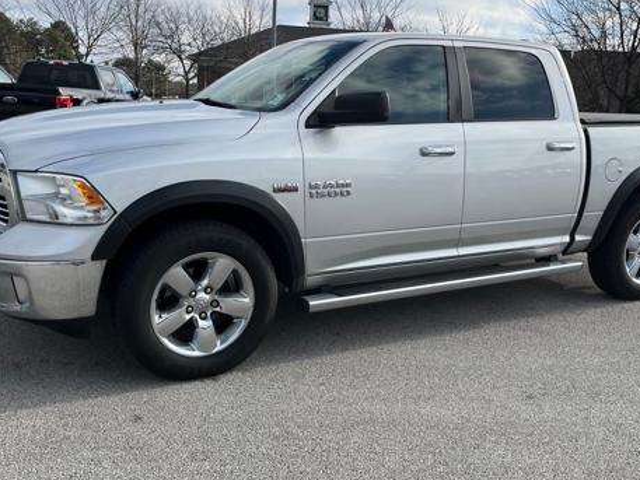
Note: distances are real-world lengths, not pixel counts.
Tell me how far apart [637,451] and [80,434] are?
8.27 feet

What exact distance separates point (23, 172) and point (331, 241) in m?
1.65

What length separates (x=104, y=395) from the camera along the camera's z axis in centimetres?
364

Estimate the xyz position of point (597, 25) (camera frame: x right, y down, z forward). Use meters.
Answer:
(4.45, -3.44, 11.11)

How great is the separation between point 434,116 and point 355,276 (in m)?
1.12

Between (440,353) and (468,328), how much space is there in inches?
22.5

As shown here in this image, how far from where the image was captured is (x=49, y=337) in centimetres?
435

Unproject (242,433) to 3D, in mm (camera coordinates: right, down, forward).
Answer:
(-354, 891, 3276)

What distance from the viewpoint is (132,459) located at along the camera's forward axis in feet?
9.93

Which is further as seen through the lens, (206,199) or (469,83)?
(469,83)

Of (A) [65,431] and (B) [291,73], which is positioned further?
(B) [291,73]

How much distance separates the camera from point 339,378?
12.9 ft

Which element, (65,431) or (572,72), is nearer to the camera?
(65,431)

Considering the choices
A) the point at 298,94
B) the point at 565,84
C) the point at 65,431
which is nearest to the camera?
the point at 65,431

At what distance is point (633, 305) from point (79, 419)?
4.13 meters

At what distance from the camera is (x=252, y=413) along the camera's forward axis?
3.47 meters

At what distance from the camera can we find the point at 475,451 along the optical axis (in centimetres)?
314

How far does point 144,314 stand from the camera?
140 inches

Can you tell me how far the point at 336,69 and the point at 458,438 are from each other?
2152 mm

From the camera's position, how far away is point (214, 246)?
12.1ft

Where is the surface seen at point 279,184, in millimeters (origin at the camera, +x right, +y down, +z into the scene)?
(-218, -303, 3794)

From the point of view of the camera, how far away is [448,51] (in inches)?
177

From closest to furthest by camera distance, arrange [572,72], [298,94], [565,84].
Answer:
[298,94], [565,84], [572,72]
